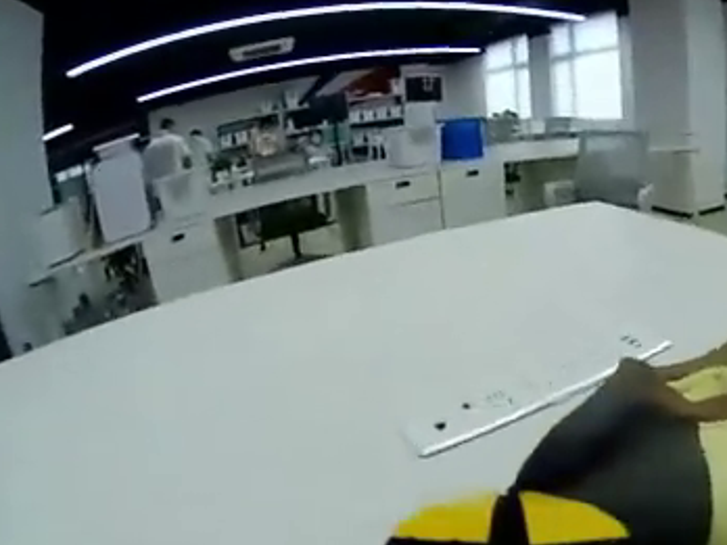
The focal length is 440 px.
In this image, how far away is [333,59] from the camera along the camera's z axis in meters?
6.149

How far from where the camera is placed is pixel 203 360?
577 mm

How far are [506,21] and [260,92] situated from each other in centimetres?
383.3

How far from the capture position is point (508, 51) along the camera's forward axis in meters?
6.099

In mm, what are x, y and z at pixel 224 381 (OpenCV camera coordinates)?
(-176, 124, 509)

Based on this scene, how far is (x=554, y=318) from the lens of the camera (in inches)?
19.50

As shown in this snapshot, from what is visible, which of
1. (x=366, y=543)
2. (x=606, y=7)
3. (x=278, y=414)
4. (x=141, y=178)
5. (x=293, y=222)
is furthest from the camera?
(x=606, y=7)

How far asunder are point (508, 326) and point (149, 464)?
0.434 m

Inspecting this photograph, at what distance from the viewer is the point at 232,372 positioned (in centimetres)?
52.6

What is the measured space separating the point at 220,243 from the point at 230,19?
337.3 centimetres

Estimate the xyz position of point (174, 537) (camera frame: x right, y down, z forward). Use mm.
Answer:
(-171, 198, 286)

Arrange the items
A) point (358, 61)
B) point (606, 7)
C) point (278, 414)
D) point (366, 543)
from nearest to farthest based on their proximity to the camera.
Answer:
point (366, 543), point (278, 414), point (606, 7), point (358, 61)

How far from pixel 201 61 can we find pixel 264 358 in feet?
20.994

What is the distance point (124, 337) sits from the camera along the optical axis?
72.8 centimetres

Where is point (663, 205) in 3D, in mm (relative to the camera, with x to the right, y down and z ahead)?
(2781, -707, 3447)

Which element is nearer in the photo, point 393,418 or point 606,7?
point 393,418

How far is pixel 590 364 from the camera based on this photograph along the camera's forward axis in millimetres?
389

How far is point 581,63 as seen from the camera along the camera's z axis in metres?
5.045

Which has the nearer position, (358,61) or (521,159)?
(521,159)

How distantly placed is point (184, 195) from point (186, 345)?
1.661 meters

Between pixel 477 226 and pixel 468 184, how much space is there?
1497mm

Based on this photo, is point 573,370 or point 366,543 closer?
point 366,543

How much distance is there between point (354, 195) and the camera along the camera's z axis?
2.463 meters
